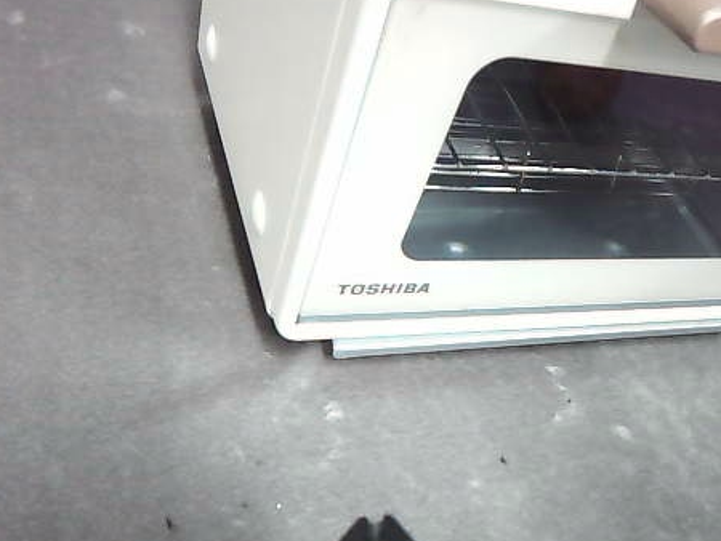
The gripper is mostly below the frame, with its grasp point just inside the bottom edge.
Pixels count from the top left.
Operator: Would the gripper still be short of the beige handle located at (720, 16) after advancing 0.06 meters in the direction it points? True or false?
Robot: True
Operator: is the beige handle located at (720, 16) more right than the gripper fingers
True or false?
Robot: True
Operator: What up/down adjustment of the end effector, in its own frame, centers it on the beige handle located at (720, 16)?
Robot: Up: 0.089 meters
